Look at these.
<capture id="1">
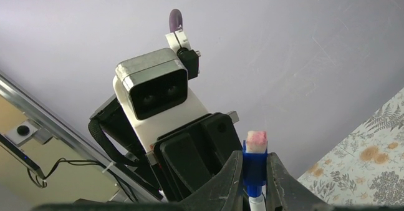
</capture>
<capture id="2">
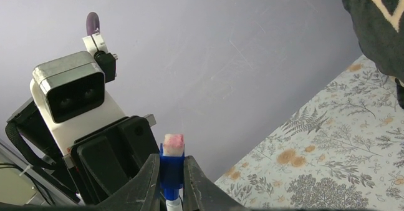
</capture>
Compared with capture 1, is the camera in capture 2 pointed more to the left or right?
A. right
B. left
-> A
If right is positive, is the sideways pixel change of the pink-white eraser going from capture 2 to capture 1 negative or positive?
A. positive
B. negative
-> A
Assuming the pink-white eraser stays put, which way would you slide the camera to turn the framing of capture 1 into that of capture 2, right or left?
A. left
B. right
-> B
